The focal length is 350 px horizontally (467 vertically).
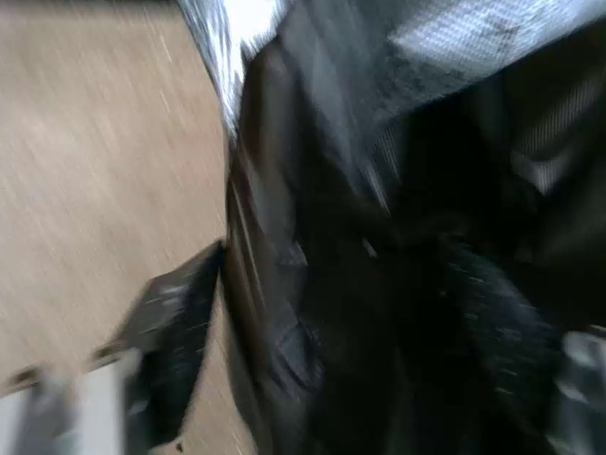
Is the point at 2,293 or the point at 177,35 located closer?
the point at 2,293

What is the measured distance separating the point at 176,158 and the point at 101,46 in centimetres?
16.9

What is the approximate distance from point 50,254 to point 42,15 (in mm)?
262

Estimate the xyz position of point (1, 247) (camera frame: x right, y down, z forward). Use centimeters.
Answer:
(-32.4, 1.6, 37.6)

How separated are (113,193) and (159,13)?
20.3 cm

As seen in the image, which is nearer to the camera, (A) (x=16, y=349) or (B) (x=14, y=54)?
(A) (x=16, y=349)

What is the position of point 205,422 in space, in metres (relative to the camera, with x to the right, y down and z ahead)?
(-0.093, 0.141, 0.339)

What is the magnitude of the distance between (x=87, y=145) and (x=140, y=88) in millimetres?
81

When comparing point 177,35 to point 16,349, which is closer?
point 16,349

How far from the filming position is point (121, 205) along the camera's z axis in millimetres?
394

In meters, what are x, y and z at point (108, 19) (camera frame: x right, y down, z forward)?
(-0.260, -0.210, 0.471)

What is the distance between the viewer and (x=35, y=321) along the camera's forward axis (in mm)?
356

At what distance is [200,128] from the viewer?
1.397 feet

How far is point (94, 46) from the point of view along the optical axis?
45.8 centimetres

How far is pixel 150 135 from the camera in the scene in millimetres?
422

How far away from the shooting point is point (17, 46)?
0.454 metres

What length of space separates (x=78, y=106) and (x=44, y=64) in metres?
0.073

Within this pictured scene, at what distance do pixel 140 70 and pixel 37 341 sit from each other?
10.31 inches

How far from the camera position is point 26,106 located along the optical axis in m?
0.429

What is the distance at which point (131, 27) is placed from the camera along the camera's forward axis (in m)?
0.468

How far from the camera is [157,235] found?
384 mm
